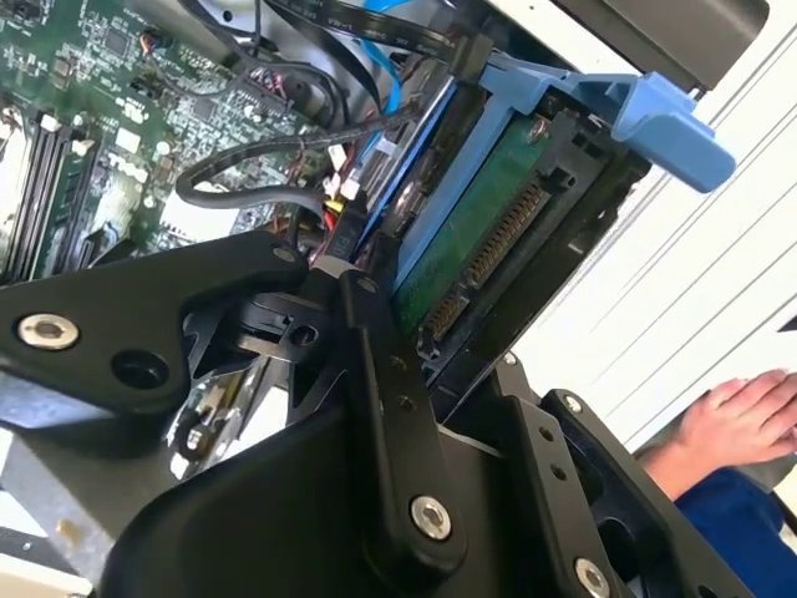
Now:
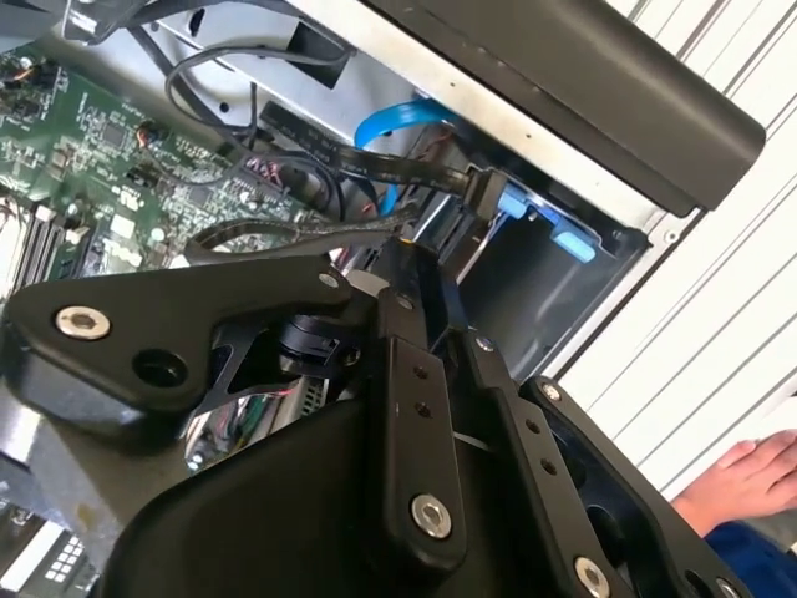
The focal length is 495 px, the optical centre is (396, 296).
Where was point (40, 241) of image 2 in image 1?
[46, 154]
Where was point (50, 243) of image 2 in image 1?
[56, 156]
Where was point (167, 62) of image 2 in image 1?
out of view
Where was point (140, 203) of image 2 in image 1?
[144, 116]
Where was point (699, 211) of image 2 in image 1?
[698, 91]
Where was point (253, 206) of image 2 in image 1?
[257, 119]
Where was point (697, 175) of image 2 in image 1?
[698, 50]
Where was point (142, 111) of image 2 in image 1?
[144, 17]
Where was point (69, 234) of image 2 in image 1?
[75, 145]
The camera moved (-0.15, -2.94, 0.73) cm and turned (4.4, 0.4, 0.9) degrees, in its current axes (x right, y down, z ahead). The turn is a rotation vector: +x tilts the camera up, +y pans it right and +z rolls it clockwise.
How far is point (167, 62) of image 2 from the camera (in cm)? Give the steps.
In image 1: out of view, so can't triangulate
Depth: about 28.7 cm
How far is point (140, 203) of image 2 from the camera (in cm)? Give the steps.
In image 1: (144, 116)
Lens distortion: small
With the camera's turn undone = (144, 116) rotated by (-4.4, -0.4, -0.9) degrees = (143, 161)
Shift in y = 161 - 203 = -42 px
Pixels from centre = 161 - 296 = -135 px
Depth = (focal length * move down - pixels from centre * move ahead) / shift = (495 * (-2.94) - (-135) * 0.73) / (-42) = (-1455.3 - (-98.55)) / (-42) = -1356.75 / (-42) = 32.3 cm
